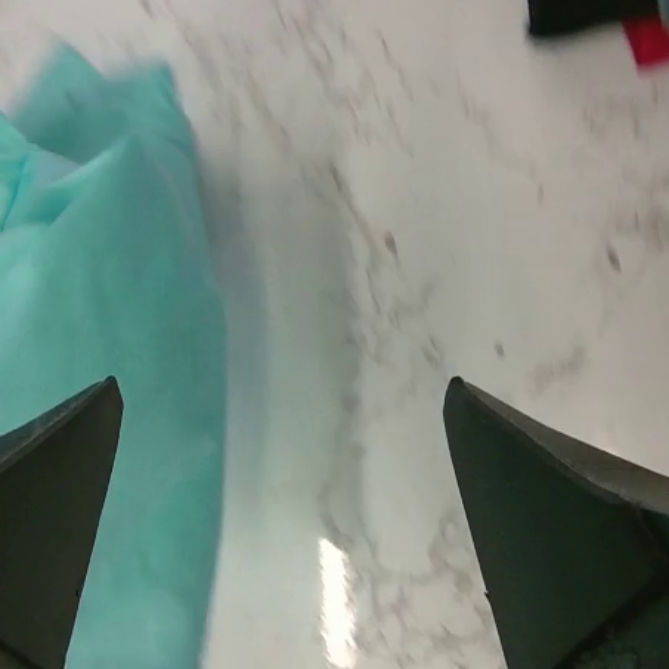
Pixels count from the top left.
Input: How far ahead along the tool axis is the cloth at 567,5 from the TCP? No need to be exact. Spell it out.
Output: Twenty-six centimetres.
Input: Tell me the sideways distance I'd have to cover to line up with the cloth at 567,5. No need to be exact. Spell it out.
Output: Right sixteen centimetres.
